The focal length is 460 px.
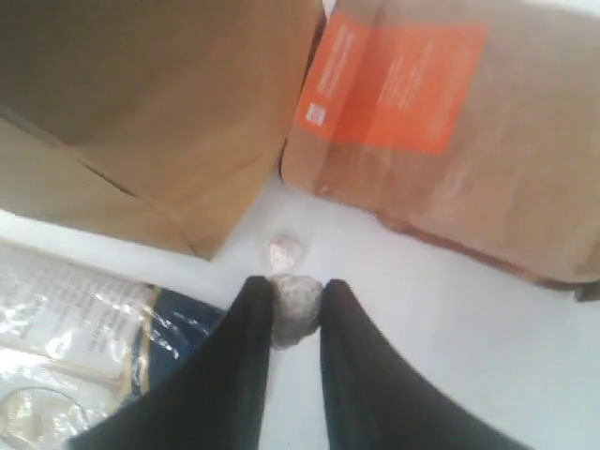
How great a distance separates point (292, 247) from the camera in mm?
245

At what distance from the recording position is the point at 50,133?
115 millimetres

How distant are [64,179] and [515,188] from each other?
0.566ft

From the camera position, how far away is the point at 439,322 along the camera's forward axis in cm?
23.6

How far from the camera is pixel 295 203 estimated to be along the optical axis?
0.252m

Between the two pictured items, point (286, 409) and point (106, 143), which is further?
point (286, 409)

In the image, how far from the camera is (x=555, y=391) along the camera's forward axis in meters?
0.227

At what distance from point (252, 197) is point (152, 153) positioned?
0.086 metres

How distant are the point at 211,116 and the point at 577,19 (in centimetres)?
17.7

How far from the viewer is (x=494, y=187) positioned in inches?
7.81

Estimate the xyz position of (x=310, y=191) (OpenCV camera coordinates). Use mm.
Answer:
(6, -7, 243)

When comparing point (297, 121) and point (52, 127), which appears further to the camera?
point (297, 121)

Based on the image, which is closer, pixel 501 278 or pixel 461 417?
pixel 461 417

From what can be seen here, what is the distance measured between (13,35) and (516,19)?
204 mm

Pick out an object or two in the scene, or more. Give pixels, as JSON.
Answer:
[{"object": "tiny wrapped candy", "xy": [297, 304]}]

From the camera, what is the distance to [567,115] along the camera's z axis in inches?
7.73

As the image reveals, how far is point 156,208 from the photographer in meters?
0.171

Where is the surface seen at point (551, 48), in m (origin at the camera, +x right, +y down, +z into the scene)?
(0.111, -0.069, 0.206)
